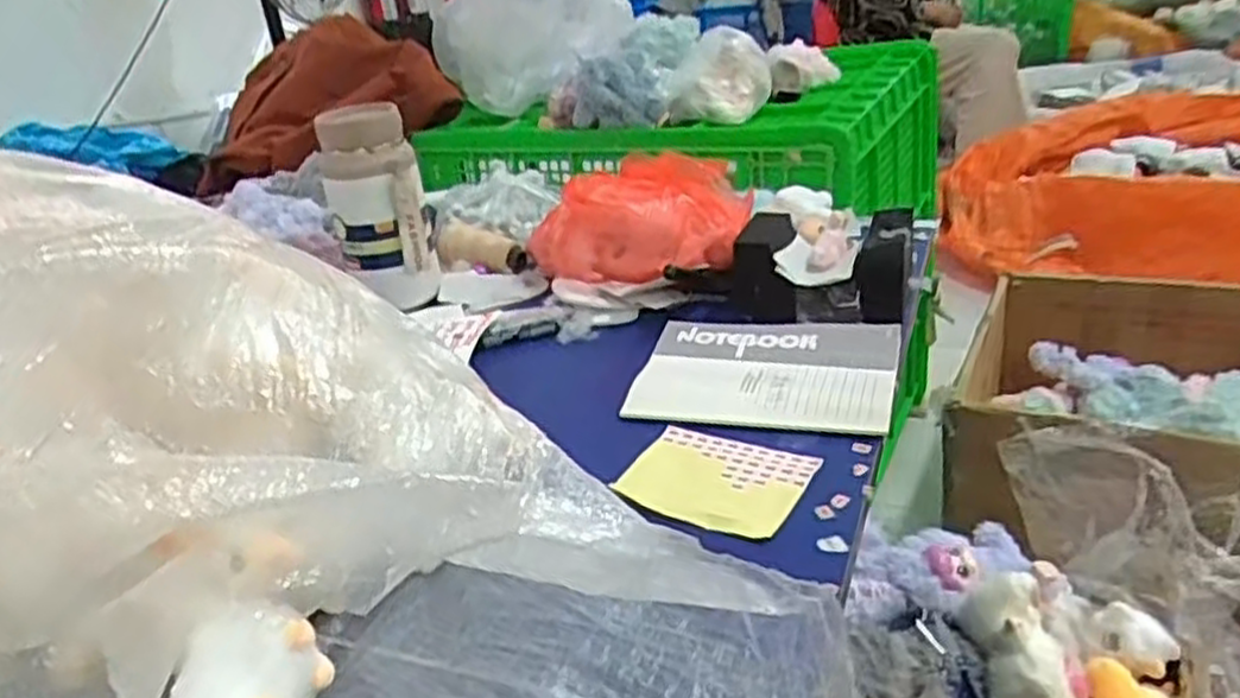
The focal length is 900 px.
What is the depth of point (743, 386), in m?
0.724
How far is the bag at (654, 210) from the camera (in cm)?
91.7
